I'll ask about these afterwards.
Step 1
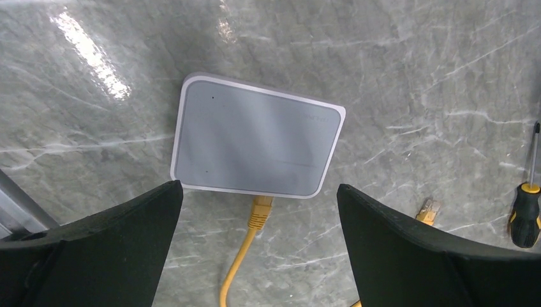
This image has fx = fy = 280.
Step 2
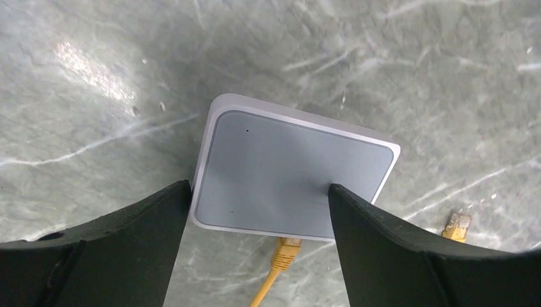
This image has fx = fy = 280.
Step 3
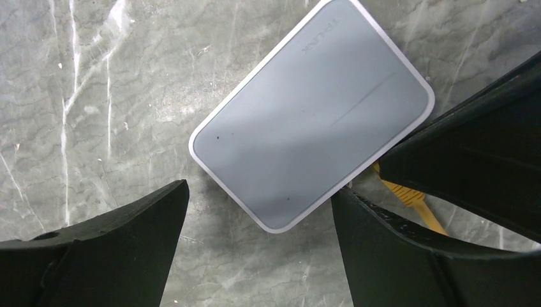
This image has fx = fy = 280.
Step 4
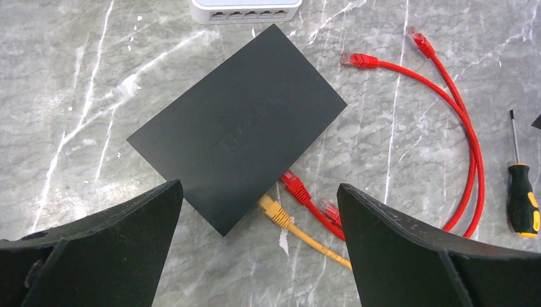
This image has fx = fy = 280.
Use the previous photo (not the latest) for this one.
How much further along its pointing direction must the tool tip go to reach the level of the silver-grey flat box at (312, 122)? approximately 1.1cm
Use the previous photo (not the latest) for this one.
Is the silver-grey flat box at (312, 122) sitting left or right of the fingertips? right
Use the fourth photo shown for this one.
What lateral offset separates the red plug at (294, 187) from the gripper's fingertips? right: 2.7cm
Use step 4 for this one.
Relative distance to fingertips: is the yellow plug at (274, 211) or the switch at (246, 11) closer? the yellow plug
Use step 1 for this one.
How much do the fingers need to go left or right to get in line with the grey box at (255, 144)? left: 0.3cm
